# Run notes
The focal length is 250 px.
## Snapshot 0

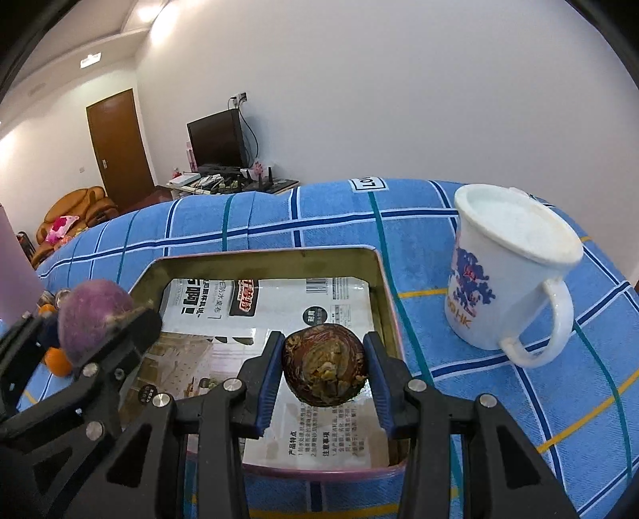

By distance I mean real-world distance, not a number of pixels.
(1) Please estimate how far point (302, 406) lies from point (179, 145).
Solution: approximately 311.0 cm
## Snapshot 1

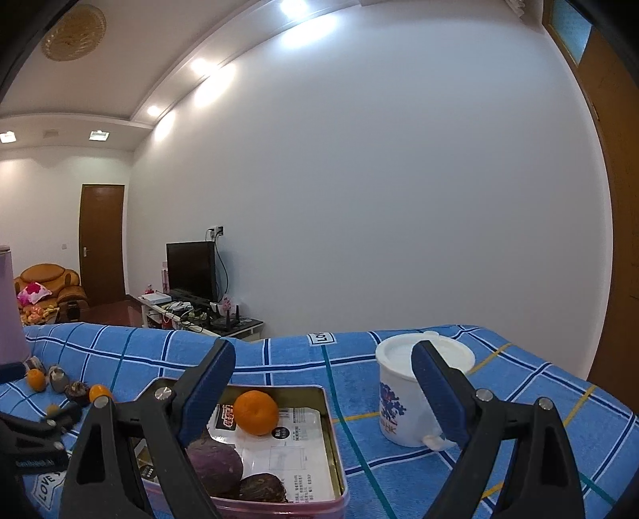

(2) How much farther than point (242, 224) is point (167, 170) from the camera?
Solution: approximately 60.1 cm
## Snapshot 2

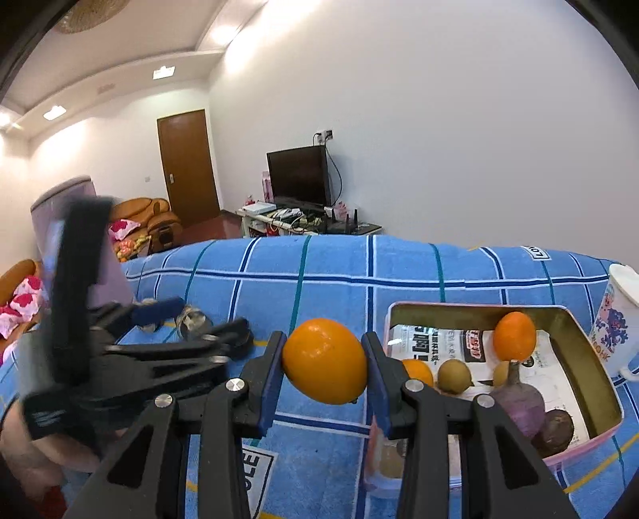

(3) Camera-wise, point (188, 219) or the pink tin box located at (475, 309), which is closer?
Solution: the pink tin box located at (475, 309)
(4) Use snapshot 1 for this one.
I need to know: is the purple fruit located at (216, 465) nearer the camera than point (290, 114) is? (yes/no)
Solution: yes
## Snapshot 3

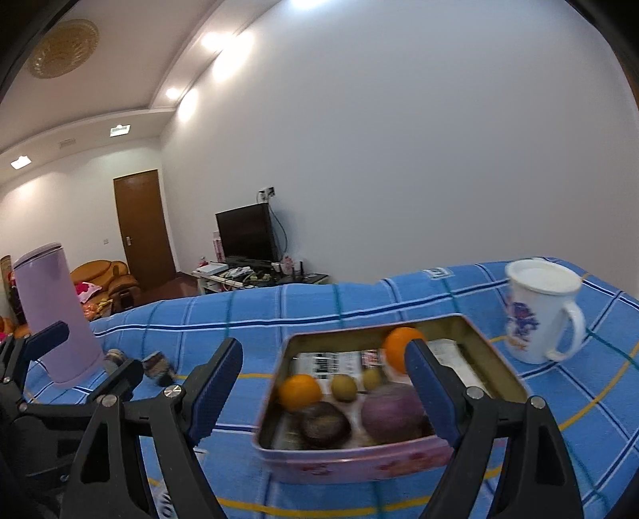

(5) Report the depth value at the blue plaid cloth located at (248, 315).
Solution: approximately 33.2 cm
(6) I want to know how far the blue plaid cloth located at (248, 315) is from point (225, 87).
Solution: approximately 257.6 cm
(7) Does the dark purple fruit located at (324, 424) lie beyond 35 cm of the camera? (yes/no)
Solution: no
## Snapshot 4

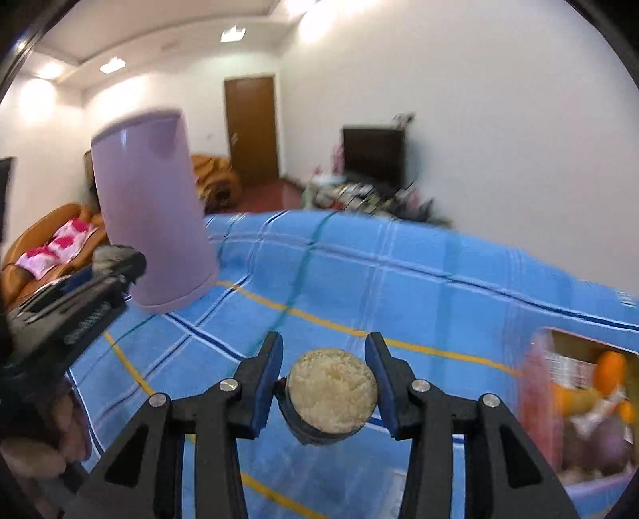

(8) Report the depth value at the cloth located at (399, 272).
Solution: approximately 25.3 cm
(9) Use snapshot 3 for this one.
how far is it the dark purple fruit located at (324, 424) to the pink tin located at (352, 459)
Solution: approximately 4.7 cm
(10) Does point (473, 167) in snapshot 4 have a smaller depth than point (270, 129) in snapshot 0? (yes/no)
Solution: yes
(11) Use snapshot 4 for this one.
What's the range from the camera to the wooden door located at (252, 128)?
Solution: approximately 357.4 cm
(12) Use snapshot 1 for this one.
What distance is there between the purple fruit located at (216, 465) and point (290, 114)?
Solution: approximately 170.5 cm
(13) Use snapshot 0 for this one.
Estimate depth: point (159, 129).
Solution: approximately 234.5 cm
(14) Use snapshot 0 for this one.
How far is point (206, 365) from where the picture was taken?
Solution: approximately 16.1 cm
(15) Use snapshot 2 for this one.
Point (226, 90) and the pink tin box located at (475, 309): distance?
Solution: approximately 388.8 cm
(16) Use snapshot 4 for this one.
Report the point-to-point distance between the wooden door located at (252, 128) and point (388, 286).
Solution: approximately 438.1 cm
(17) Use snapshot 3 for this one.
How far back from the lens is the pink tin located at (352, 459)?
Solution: approximately 11.9 cm
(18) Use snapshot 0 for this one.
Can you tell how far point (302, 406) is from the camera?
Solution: approximately 13.6 cm
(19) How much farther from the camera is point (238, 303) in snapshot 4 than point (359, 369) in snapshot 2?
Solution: 17.6 cm
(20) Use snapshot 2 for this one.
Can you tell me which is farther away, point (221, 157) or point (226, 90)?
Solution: point (221, 157)
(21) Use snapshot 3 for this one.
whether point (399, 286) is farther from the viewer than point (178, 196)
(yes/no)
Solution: no
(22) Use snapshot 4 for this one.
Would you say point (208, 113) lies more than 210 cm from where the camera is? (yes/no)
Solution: yes
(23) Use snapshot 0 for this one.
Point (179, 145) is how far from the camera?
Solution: approximately 221.9 cm
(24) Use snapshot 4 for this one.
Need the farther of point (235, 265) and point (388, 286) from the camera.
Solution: point (235, 265)
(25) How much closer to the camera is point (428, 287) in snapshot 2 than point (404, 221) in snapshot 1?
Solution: 84.4 cm
